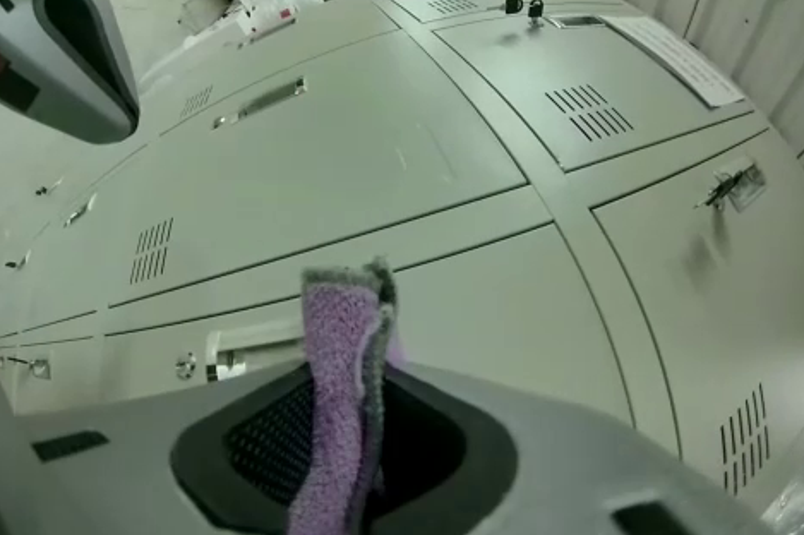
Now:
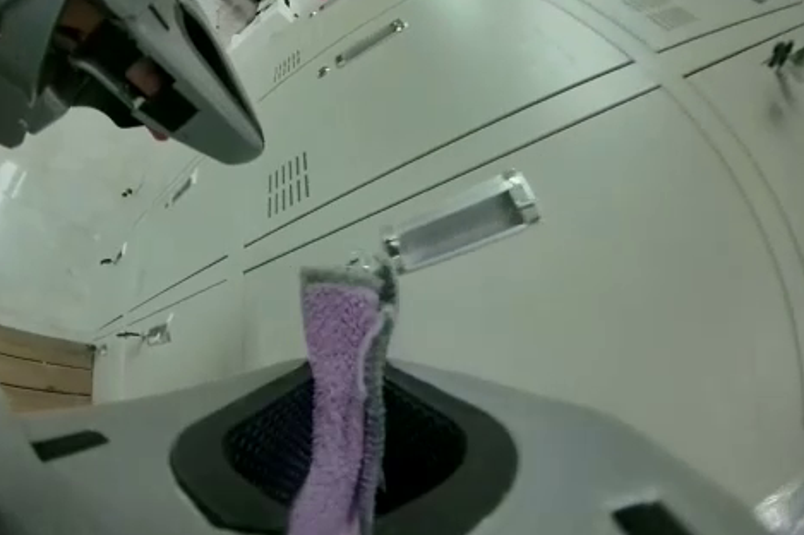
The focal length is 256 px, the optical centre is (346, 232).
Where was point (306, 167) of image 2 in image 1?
[168, 237]
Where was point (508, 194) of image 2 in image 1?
hidden
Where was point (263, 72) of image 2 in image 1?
[179, 100]
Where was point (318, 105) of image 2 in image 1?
[201, 163]
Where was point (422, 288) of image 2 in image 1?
hidden
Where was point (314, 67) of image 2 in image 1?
[215, 113]
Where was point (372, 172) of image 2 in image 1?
[218, 267]
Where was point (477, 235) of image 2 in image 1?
hidden
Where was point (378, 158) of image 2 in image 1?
[226, 252]
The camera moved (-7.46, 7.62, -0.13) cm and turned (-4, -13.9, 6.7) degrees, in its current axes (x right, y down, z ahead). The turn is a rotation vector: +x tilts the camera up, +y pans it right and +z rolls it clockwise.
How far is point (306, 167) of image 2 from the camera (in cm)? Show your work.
In image 1: (168, 237)
Lens distortion: too large to triangulate
Estimated depth ≈ 27.5 cm
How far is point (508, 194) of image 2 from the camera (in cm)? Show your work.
In image 1: hidden, so can't triangulate
Estimated depth ≈ 15.3 cm
